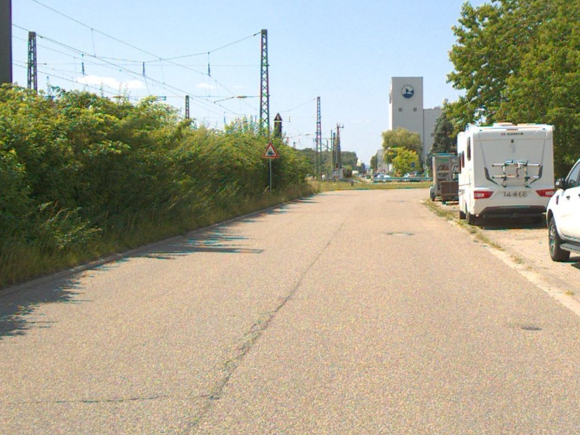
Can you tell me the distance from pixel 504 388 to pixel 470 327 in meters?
2.65

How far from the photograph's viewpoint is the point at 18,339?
8.82 m

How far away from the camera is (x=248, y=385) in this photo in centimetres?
683

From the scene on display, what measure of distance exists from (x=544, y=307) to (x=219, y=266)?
6.33 metres

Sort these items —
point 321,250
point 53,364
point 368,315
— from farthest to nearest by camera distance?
point 321,250 → point 368,315 → point 53,364

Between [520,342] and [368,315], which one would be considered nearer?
[520,342]

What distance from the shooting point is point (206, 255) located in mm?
17301

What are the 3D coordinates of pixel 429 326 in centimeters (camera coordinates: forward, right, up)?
(927, 140, -105)

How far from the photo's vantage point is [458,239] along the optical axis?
21.7 m

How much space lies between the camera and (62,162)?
16589 mm

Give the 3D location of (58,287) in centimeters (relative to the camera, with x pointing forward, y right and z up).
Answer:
(1264, -302, -87)

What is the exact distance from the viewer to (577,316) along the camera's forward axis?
32.6ft

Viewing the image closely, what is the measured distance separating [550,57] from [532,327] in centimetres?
2352

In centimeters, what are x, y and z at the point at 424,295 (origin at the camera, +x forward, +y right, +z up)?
(1169, 171, -95)

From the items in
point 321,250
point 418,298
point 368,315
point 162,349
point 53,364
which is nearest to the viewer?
point 53,364

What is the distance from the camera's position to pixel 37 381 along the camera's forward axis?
23.2 ft

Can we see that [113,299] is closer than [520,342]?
No

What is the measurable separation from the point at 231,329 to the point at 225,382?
2.35 metres

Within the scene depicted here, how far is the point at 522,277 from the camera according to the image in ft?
44.7

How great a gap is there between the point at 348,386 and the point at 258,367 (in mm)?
922

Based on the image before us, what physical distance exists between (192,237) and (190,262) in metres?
6.04

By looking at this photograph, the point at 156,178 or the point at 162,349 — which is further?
the point at 156,178

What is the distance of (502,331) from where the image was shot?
9.05 metres
